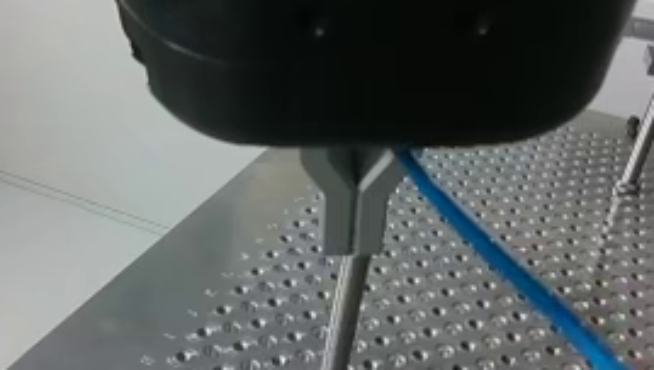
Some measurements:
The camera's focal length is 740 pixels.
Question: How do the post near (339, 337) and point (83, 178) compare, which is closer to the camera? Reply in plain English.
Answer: The post near (339, 337), it seems.

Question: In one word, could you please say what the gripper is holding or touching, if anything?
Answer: Rod

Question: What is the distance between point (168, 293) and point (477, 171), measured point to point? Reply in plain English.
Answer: ~27.3 centimeters

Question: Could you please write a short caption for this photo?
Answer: Grey gripper fingers meet a metal rod above a perforated metal table, with a blue cable running alongside.

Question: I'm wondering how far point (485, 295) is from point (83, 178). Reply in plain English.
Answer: Best guess: 135.9 centimeters.

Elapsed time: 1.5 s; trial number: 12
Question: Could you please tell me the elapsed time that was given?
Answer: The elapsed time given is 1.5 s.

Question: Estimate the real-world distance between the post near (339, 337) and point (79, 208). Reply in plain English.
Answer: 146.5 centimeters or so.

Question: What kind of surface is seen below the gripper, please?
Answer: A perforated metal tabletop

